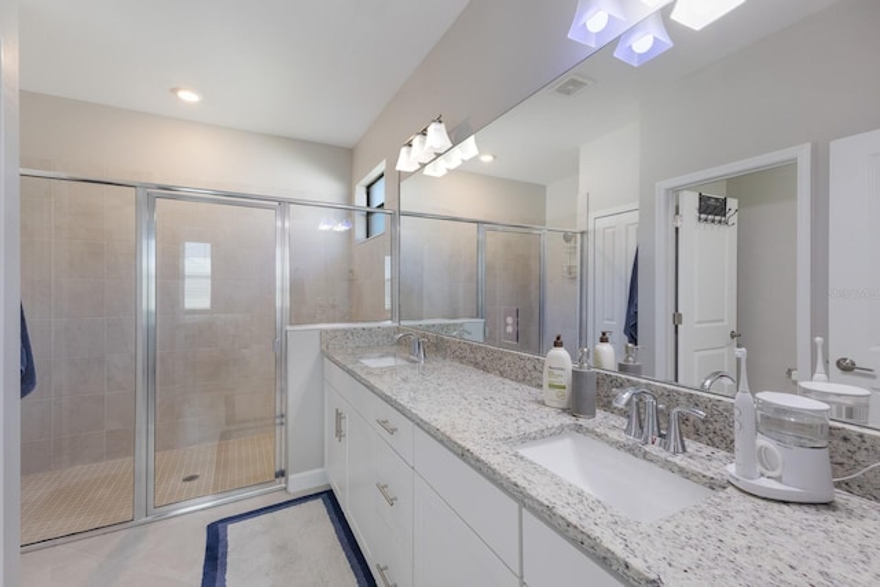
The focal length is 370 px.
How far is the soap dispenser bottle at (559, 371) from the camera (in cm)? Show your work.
Opposite edges: (559, 334), (555, 408)
Real size ≈ 23.2 cm
Apparent size = √((559 - 555)² + (408 - 334)²) = 74 px
Distance = focal length × real size / apparent size = 370 × 23.2 / 74 = 116.0 cm
